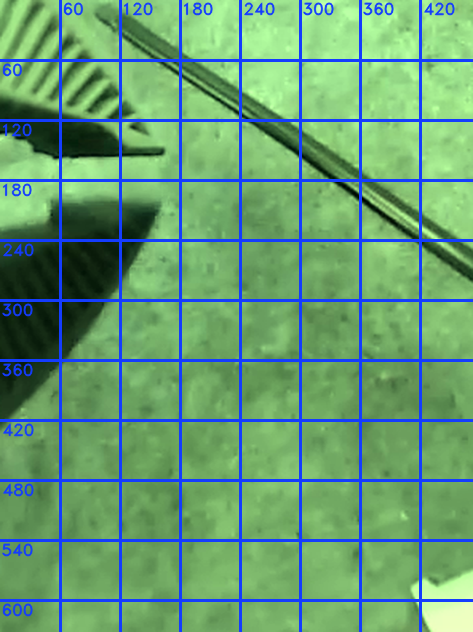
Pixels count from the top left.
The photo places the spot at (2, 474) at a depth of one hundred fifty-one millimetres.
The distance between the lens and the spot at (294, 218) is one hundred forty-four millimetres.
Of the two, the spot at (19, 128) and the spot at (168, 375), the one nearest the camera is the spot at (19, 128).
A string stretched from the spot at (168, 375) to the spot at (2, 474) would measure thirty-nine millimetres.
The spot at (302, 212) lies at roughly one hundred forty-four millimetres from the camera.
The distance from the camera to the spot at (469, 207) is one hundred forty-two millimetres.
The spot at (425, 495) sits one hundred forty-six millimetres from the camera.
